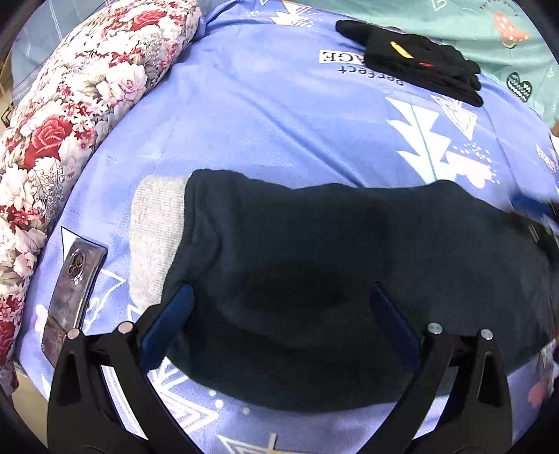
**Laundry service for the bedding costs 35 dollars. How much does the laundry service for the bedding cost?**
35 dollars

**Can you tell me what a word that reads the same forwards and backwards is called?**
It is called a palindrome.

**Where along the depth axis is the surface at (x=194, y=265), counting from the camera?**
0.102 m

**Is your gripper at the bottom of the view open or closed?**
It is open.

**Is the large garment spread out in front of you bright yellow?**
No, the large garment is very dark, close to black, with a grey band at one end.

**Checking: how far is the surface at (x=402, y=323) from the violet bed sheet at pixel (x=262, y=115)?**
0.224 m

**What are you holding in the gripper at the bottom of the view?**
I'm not holding anything in that gripper.

**Need to know if the grey waistband at pixel (x=153, y=238) is further from the camera than the surface at (x=402, y=323). Answer yes or no.**
Yes

**How far is the violet bed sheet at pixel (x=262, y=115) from me, looking through this camera?**
0.213 m

